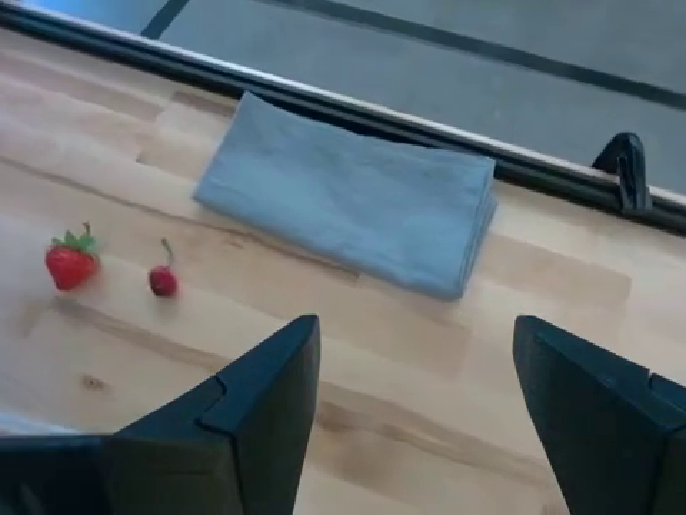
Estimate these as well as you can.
Input: Test item: indicate whether the cherry-like berry is located left or right of the gripper.
Output: Left.
Input: How far back from the lens is the cherry-like berry?
Output: Roughly 0.357 metres.
Input: How far are the gripper fingertips from the grey cloth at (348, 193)?
Output: Roughly 0.310 metres.
Input: In which lateral direction, left or right, does the strawberry sit relative to the gripper?
Output: Left.
Input: What's the distance to the strawberry from the camera position?
Output: Roughly 0.351 metres.
